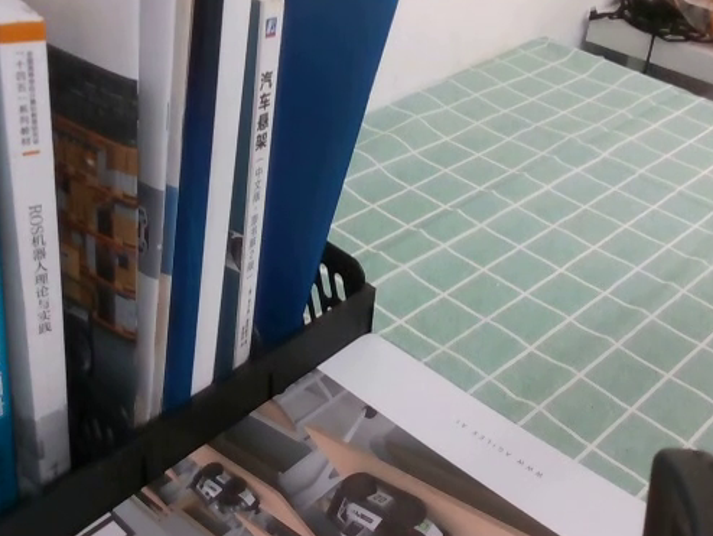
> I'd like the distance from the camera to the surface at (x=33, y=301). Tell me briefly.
I'd estimate 34 centimetres.
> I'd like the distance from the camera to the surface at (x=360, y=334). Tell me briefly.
I'd estimate 52 centimetres.
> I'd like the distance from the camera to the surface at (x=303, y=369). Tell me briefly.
I'd estimate 49 centimetres.
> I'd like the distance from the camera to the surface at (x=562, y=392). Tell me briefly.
I'd estimate 51 centimetres.
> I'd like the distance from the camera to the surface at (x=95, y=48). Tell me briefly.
I'd estimate 33 centimetres.
